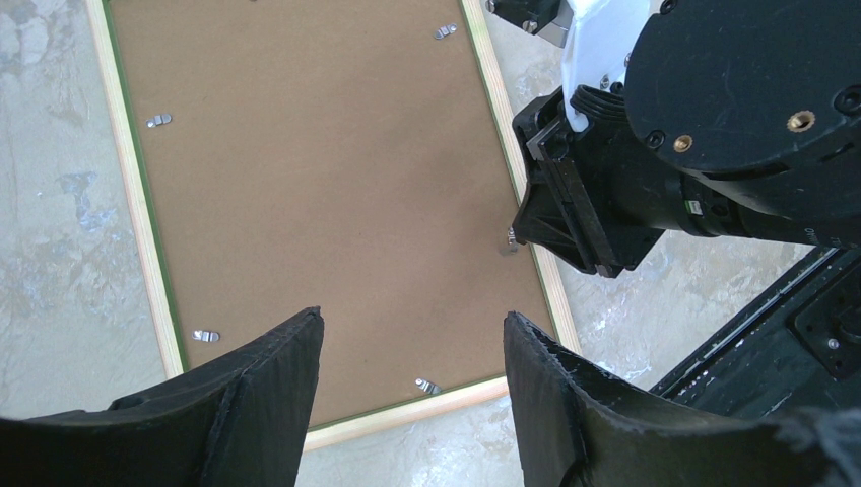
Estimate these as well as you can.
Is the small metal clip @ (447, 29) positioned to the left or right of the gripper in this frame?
Right, that's it.

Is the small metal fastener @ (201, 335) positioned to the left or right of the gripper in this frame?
Left, that's it.

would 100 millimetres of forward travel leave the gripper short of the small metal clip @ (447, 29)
Yes

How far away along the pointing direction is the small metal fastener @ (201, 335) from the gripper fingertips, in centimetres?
10.6 centimetres from the fingertips.

